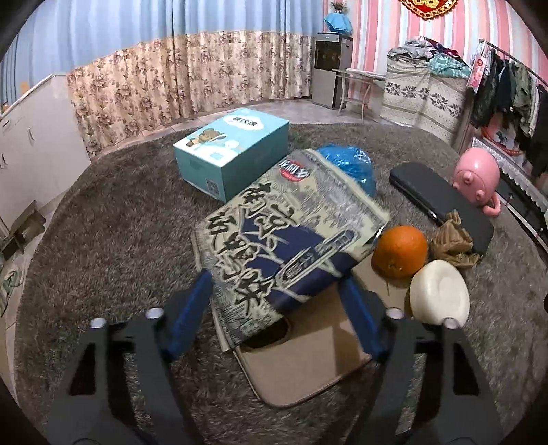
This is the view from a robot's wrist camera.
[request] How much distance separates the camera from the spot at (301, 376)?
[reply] 9.3 centimetres
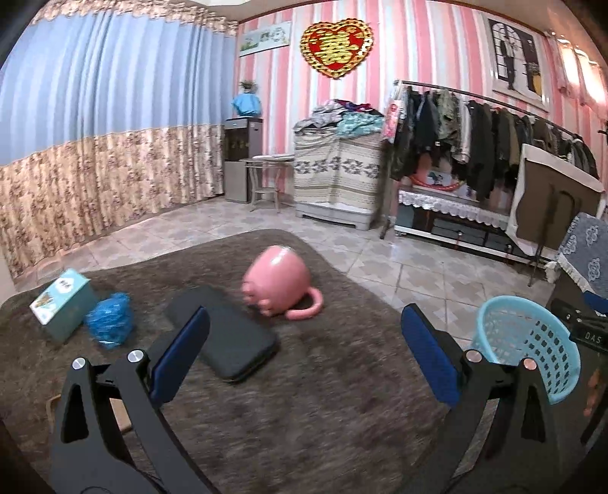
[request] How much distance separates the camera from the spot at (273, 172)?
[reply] 254.0 centimetres
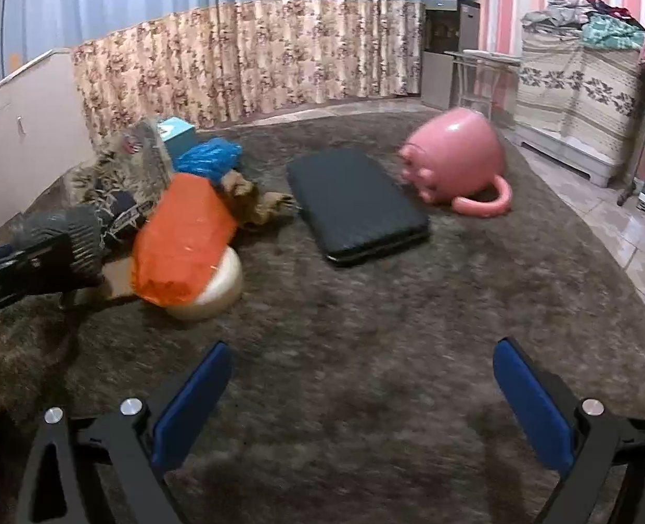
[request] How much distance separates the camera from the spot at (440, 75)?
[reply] 221.2 centimetres
